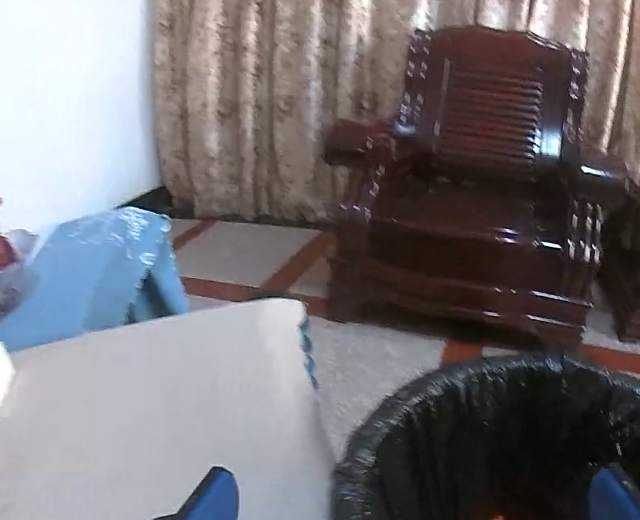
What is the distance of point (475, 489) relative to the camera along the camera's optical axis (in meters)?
0.388

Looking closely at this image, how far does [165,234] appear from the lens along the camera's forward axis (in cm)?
104.6

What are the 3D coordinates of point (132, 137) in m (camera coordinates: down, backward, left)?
(-0.739, -2.334, 1.106)

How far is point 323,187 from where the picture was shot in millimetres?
2108

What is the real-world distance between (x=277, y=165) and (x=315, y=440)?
75.95 inches

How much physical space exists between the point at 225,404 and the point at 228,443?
0.051m

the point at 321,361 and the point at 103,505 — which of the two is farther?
the point at 321,361

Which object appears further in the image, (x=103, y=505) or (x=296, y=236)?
(x=296, y=236)

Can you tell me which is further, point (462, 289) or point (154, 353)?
point (462, 289)

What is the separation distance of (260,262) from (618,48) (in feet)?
5.691

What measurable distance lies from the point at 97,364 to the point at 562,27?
184.6 centimetres

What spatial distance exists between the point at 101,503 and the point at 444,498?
32.6 cm

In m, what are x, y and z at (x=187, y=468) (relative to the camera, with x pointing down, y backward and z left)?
(0.167, -0.329, 0.119)

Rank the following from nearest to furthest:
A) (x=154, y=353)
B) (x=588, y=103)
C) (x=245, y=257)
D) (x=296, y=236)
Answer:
(x=154, y=353) < (x=588, y=103) < (x=245, y=257) < (x=296, y=236)

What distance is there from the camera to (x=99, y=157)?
212.7cm

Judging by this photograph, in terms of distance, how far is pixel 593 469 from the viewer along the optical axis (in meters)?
0.334

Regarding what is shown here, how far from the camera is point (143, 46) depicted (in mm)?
2215

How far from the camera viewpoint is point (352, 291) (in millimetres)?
1337

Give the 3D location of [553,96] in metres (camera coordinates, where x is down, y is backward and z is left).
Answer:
(-0.658, -1.412, -0.826)

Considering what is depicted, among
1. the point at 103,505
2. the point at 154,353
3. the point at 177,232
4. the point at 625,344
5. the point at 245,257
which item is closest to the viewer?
the point at 103,505

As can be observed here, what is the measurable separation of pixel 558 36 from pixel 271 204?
61.56 inches

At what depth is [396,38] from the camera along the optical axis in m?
1.715

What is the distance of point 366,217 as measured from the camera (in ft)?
4.093
